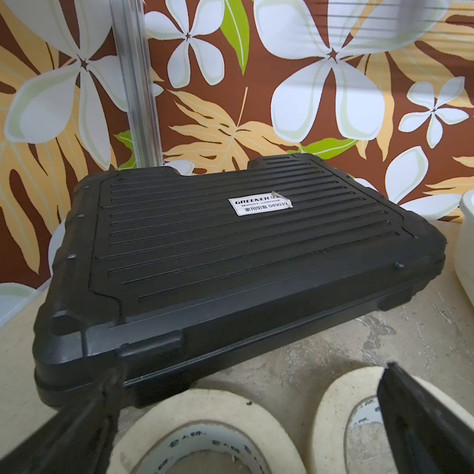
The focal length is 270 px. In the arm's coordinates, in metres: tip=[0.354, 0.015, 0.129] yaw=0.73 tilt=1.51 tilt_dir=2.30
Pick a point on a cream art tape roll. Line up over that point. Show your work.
Cream art tape roll: at (203, 420)
Where the gripper would land: (251, 446)
Offset right in the picture ≈ -0.028 m
Offset up in the picture ≈ 0.027 m
Picture right, in the arm's axes = (cos(yaw), sin(yaw)) = (cos(0.73), sin(0.73)) = (0.745, 0.667)
Picture up, in the arm's axes = (-sin(yaw), cos(yaw)) = (-0.667, 0.745)
Move = offset right × picture right + offset up × picture up = -0.028 × (0.745, 0.667) + 0.027 × (-0.667, 0.745) = (-0.039, 0.001) m
Goal = tip + move = (0.354, 0.015) + (-0.039, 0.001) = (0.315, 0.016) m
Distance to move = √((-0.039)² + 0.001²) = 0.039 m
Lined up to begin with (within 0.02 m)? 0.039 ≥ 0.02, so no
